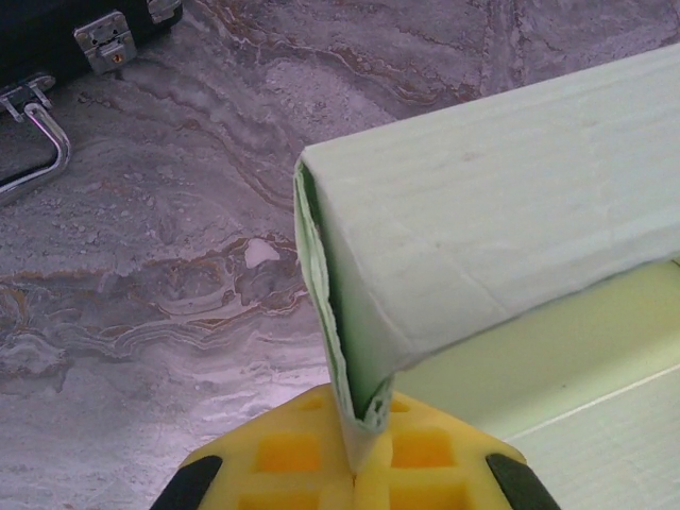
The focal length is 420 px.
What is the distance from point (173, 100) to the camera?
10.22 inches

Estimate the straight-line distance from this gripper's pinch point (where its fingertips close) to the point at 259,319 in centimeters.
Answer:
17.9

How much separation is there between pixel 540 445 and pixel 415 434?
0.096 m

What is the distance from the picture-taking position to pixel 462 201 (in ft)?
0.208

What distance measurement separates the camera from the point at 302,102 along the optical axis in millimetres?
283

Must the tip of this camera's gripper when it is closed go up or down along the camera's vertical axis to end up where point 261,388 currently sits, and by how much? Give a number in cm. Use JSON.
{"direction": "down", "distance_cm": 4.8}

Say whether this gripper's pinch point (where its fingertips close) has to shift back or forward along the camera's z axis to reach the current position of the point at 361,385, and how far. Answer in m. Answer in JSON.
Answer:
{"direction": "back", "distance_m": 0.030}

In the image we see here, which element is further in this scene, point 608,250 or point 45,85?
point 45,85

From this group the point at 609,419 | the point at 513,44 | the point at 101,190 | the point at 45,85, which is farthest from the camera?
the point at 513,44

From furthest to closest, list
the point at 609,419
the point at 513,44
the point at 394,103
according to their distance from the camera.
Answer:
the point at 513,44 > the point at 394,103 > the point at 609,419

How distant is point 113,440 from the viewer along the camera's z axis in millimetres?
235

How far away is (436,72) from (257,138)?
0.147m

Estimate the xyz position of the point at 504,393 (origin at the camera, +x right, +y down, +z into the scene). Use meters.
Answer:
(0.052, 0.045, 0.135)

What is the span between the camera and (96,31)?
20.7 cm

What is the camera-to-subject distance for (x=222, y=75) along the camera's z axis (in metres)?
0.269

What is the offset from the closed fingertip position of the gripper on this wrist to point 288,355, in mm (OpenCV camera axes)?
(-38, 29, 174)

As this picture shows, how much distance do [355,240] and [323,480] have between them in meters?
0.034

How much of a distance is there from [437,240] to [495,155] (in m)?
0.020

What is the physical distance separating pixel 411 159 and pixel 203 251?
21.4 cm

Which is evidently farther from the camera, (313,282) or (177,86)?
(177,86)

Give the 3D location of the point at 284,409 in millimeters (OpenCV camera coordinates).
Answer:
(-12, 29, 79)

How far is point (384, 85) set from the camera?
0.302 m

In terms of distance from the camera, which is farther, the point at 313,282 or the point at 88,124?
the point at 88,124

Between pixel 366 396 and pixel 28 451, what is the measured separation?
0.252m

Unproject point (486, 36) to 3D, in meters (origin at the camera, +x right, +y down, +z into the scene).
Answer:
(0.113, -0.175, 0.331)

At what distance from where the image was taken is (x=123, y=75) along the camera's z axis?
253 millimetres

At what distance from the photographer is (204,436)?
24.8cm
